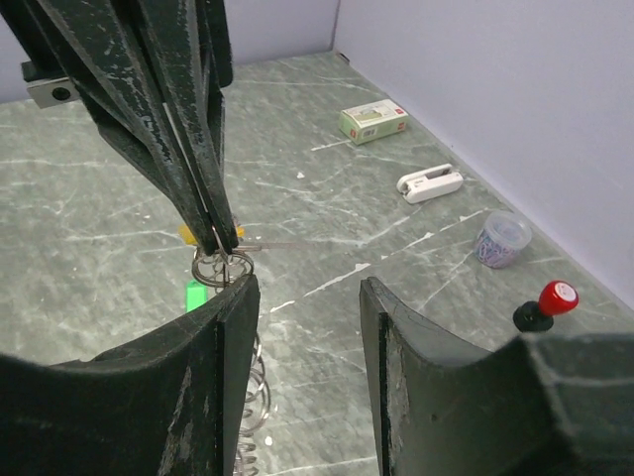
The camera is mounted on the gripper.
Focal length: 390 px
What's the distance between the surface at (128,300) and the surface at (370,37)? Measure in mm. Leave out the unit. 671
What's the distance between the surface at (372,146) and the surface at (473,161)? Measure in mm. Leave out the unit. 180
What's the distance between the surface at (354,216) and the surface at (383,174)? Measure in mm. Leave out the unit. 113
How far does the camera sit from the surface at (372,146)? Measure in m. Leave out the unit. 0.661
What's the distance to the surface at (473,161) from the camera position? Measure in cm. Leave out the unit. 67.9
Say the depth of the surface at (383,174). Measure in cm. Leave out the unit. 62.1
